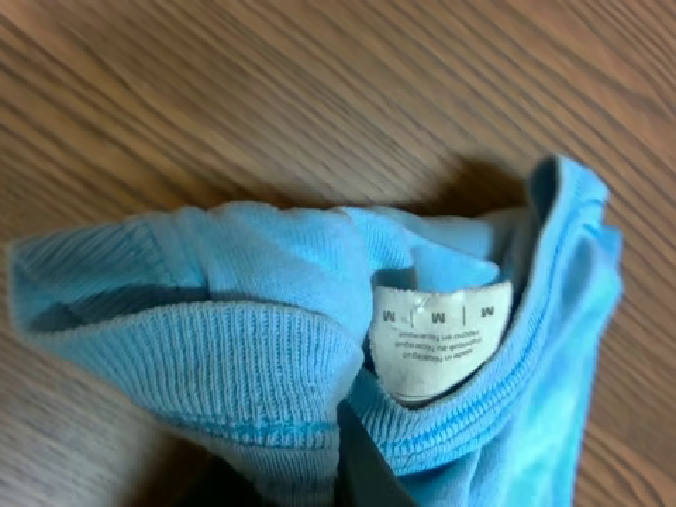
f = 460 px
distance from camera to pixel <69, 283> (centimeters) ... 10.5
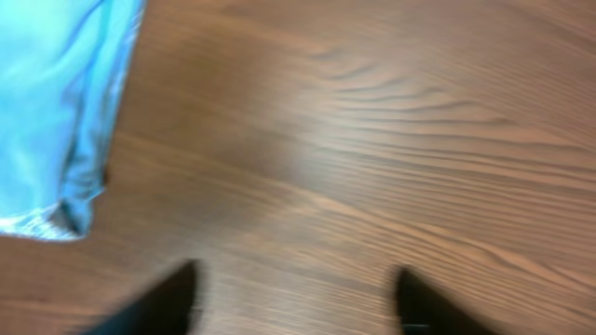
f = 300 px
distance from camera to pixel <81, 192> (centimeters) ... 22.7
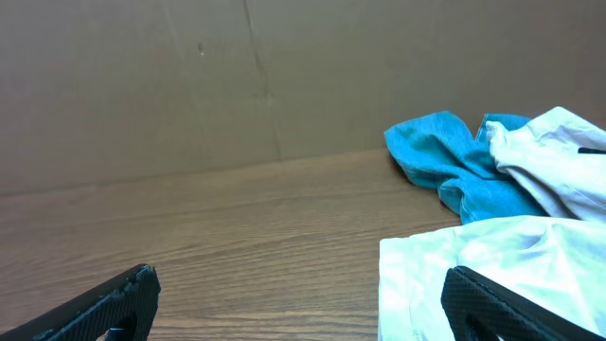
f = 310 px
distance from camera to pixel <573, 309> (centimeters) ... 18.2
